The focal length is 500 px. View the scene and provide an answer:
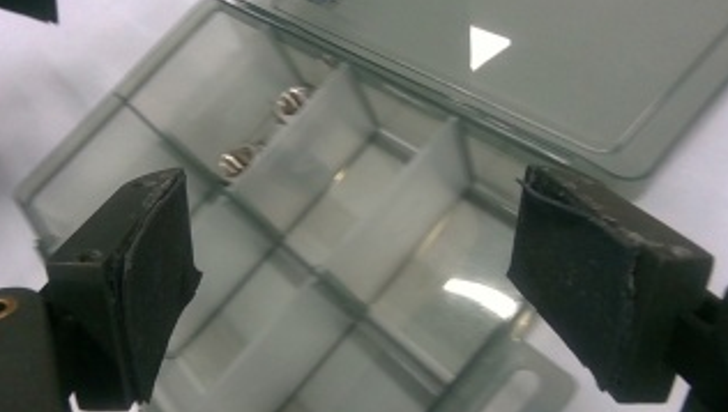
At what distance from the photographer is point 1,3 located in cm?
22.2

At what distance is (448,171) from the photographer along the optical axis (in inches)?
6.72

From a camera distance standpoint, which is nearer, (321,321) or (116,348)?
(116,348)

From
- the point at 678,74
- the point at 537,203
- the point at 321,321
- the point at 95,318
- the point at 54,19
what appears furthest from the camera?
the point at 54,19

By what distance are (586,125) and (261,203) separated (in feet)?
0.394

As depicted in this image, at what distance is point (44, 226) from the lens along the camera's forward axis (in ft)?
0.671

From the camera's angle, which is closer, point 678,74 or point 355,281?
point 355,281

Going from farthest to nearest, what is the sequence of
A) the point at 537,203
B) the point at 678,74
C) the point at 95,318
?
1. the point at 678,74
2. the point at 537,203
3. the point at 95,318

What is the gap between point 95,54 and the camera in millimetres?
320

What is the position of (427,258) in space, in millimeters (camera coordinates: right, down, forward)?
(22, 19, 182)

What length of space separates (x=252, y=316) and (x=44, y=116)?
0.737 ft

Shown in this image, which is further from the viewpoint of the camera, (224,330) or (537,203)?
(224,330)

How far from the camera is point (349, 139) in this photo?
0.202 metres

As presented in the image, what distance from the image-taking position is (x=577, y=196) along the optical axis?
85 millimetres

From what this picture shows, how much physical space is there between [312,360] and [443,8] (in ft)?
0.550

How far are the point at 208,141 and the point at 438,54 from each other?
0.108 m

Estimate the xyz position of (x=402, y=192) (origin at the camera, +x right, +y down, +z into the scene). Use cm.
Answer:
(1.1, -0.4, 15.7)

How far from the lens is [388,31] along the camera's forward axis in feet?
0.791

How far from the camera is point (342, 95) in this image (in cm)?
18.6

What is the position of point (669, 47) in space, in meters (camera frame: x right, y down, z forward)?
(0.109, -0.057, 0.191)

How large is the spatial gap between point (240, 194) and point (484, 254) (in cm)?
8.7

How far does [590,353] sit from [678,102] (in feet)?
0.443

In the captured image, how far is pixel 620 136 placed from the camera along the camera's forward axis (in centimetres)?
18.0
